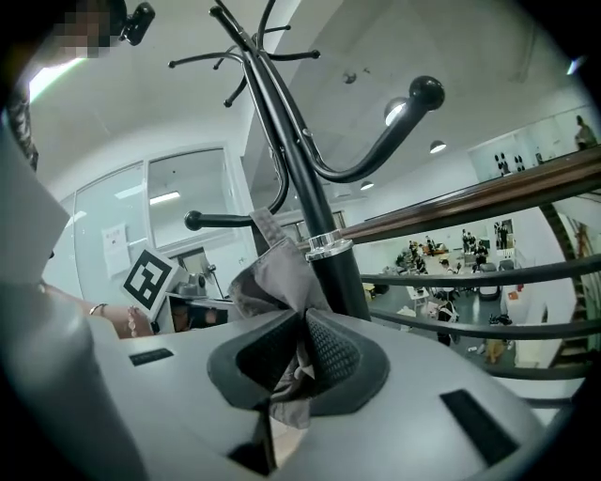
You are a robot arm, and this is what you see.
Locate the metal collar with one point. (324, 247)
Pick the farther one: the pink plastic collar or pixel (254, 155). I'd need a view that shows the pink plastic collar, and this one doesn't.
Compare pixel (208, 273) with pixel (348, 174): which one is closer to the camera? Should be pixel (348, 174).
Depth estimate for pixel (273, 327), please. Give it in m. 0.075 m from the camera.
